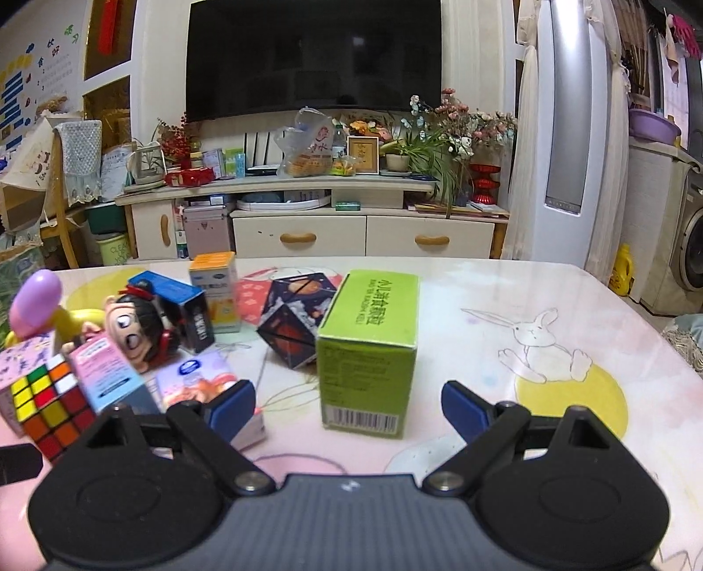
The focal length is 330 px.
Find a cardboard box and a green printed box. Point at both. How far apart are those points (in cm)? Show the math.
Cardboard box: at (296, 306), depth ≈ 20.4 cm
Green printed box: at (367, 336), depth ≈ 14.9 cm
Gap in the image plane ≈ 4.4 cm
Depth gap = 20.4 - 14.9 = 5.5 cm
Straight-line distance = sqrt(gap in the image plane^2 + depth gap^2) = sqrt(4.4^2 + 5.5^2) = 7.0 cm
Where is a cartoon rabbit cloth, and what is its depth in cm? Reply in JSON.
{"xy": [545, 361], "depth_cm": 22.8}
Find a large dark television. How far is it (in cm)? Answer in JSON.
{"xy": [257, 56], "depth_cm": 107.2}
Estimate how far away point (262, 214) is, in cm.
116.8
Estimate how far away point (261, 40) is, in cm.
103.3
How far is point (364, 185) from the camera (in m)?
1.139
